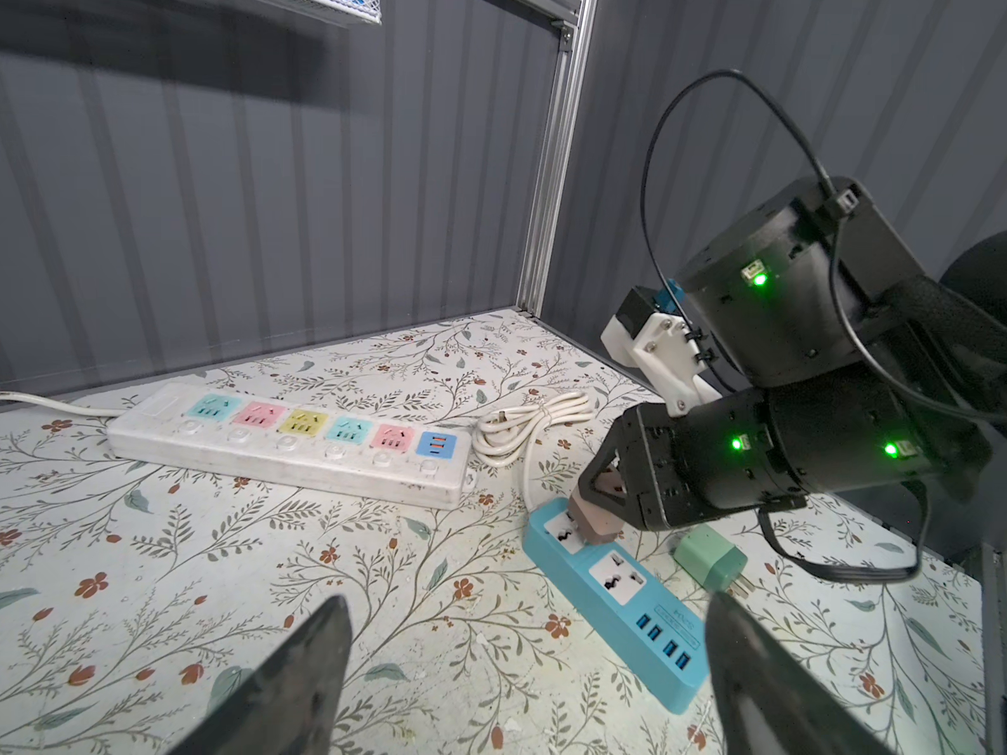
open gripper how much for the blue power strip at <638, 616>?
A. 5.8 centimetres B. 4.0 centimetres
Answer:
A.
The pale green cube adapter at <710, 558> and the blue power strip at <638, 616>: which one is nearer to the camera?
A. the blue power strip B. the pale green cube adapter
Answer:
A.
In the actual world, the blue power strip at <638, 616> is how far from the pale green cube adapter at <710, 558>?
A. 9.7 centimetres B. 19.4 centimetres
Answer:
A.
